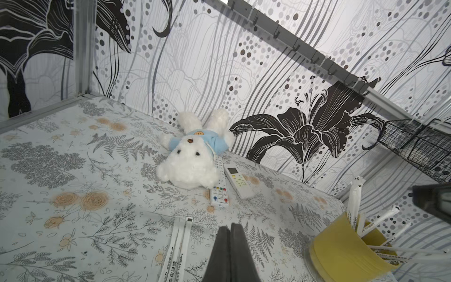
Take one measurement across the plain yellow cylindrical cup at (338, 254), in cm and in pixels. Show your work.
Physical span ~ 17.1 cm
Opposite edges: (314, 266), (383, 235)
Apparent span = sqrt((383 - 314)**2 + (266 - 235)**2) = 76 px
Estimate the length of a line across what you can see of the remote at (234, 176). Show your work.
Physical span ~ 12.5 cm
Opposite edges: (226, 164), (248, 197)
Apparent span = sqrt((248 - 226)**2 + (197 - 164)**2) = 40 px
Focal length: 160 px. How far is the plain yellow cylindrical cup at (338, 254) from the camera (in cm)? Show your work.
Distance from the camera = focal length * physical span / apparent span = 160 * 17.1 / 76 = 36.0 cm
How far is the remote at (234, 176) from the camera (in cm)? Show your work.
Distance from the camera = focal length * physical span / apparent span = 160 * 12.5 / 40 = 50.0 cm
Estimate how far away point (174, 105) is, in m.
0.600
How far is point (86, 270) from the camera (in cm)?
22.4
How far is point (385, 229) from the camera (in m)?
0.636
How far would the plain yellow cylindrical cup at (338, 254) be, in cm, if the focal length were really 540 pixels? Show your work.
Distance from the camera = focal length * physical span / apparent span = 540 * 17.1 / 76 = 121.5 cm
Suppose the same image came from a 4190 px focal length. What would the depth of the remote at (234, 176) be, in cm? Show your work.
Distance from the camera = focal length * physical span / apparent span = 4190 * 12.5 / 40 = 1309.4 cm
